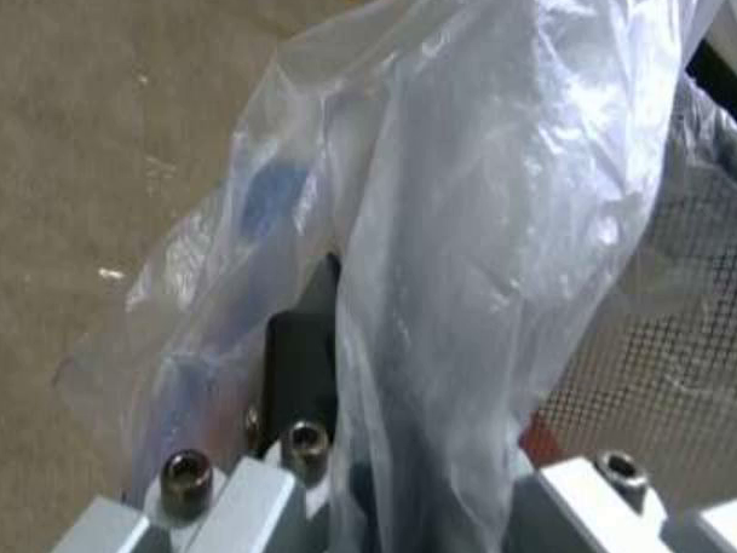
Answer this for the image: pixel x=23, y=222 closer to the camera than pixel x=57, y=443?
no

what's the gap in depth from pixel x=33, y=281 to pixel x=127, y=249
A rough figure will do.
How much farther pixel x=127, y=249 is than pixel x=33, y=281 from the camera: 9 cm.

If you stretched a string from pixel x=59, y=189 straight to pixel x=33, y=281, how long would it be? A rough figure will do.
Measured point to point, pixel x=59, y=189 and pixel x=33, y=281 are 12 cm apart.

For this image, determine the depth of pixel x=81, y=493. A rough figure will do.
In this image, the depth of pixel x=81, y=493 is roughly 50 cm.

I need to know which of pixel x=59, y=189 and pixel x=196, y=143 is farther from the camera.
Comparing how far pixel x=59, y=189 and pixel x=196, y=143 are from the camera, the farther is pixel x=196, y=143.

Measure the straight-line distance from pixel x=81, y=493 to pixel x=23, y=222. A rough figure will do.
Measured point to point, pixel x=81, y=493 and pixel x=23, y=222 are 25 cm apart.

